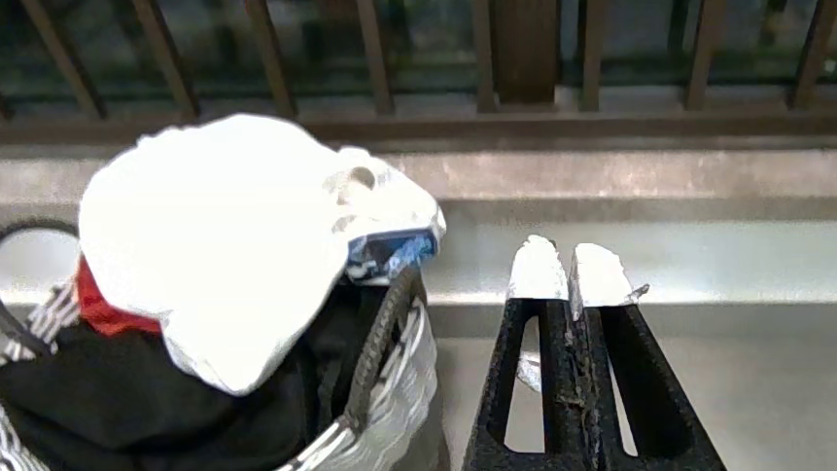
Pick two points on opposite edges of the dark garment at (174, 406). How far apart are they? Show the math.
Physical size ≈ 25.8 cm
Edge pixels: (16, 428), (337, 384)
Apparent size = √((337 - 16)² + (428 - 384)²) = 324 px
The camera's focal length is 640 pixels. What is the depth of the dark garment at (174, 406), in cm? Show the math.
Depth = focal length · physical size / apparent size = 640 · 25.8 / 324 = 51.0 cm
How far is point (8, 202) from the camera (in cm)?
80.7
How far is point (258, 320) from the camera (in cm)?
49.9
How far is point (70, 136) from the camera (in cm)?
83.3
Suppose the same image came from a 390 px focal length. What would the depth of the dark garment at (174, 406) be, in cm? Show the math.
Depth = focal length · physical size / apparent size = 390 · 25.8 / 324 = 31.1 cm
